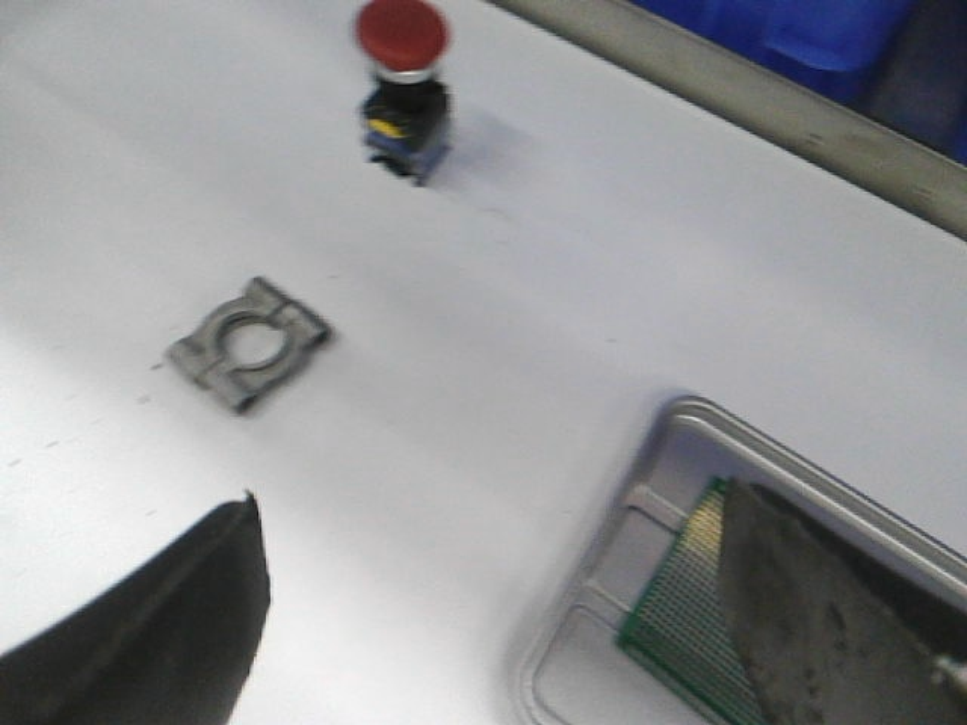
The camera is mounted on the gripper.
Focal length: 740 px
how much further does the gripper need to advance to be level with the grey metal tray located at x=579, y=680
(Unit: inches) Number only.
4.3
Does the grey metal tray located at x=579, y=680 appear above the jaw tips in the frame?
no
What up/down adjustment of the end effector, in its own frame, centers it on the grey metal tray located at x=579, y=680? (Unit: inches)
down: 5.2
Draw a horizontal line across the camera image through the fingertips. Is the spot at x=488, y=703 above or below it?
below
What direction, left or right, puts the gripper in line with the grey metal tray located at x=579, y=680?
right
